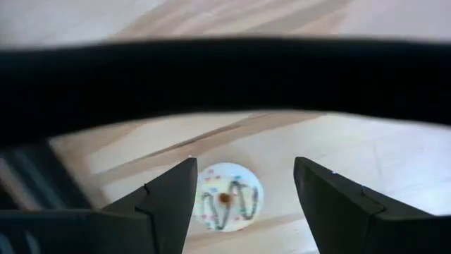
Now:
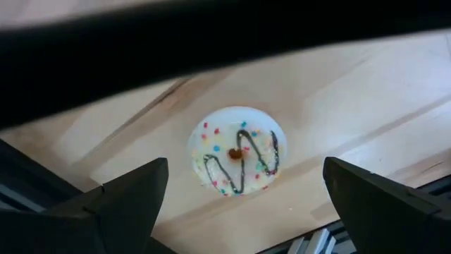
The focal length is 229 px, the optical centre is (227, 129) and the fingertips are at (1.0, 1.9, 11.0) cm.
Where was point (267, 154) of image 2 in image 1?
[249, 202]
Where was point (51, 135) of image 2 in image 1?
[88, 148]
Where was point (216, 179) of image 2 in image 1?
[206, 213]
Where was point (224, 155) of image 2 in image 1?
[217, 196]
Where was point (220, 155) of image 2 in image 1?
[215, 195]
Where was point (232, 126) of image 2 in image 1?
[229, 176]
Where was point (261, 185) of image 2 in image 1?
[238, 227]
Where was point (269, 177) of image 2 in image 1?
[245, 221]
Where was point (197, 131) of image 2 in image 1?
[203, 174]
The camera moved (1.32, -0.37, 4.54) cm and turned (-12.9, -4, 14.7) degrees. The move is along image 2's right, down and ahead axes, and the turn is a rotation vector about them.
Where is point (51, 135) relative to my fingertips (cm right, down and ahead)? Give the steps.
In image 1: (88, 148)
Lens distortion: small
With the camera's turn undone = (88, 148) rotated by (12.9, 4, -14.7) degrees = (113, 128)
Parallax in x = 113 - 51 = 62 px
Pixels from centre = 113 - 227 = -114 px
Depth = (focal length * move right - pixels from centre * move ahead) / parallax = (229 * 1.32 - (-114) * 4.54) / 62 = (302.28 - (-517.56)) / 62 = 819.84 / 62 = 13.2 cm
Right of the camera ~ -10.3 cm
Down from the camera ~ 0.4 cm
Offset = (right, down, depth) - fingertips = (-10.3, 0.4, 13.2) - (1.0, 1.9, 11.0) = (-11.3, -1.5, 2.2) cm
Is that point where the fingertips would close? no
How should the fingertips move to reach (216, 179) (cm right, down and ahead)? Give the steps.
In image 1: (206, 213)
Lens distortion: small
With the camera's turn undone = (206, 213) rotated by (12.9, 4, -14.7) degrees = (237, 159)
Parallax in x = 237 - 216 = 21 px
Pixels from centre = 237 - 227 = 10 px
Depth = (focal length * move right - pixels from centre * move ahead) / parallax = (229 * 1.32 - 10 * 4.54) / 21 = (302.28 - 45.4) / 21 = 256.88 / 21 = 12.2 cm
Right of the camera = (x - centre x) * depth / focal length = (216 - 227) * 12.2 / 229 = -0.6 cm
Down from the camera = (y - centre y) * depth / focal length = (179 - 129) * 12.2 / 229 = 2.7 cm
Offset = (right, down, depth) - fingertips = (-0.6, 2.7, 12.2) - (1.0, 1.9, 11.0) = (-1.6, 0.8, 1.2) cm
Is that point where the fingertips would close? maybe
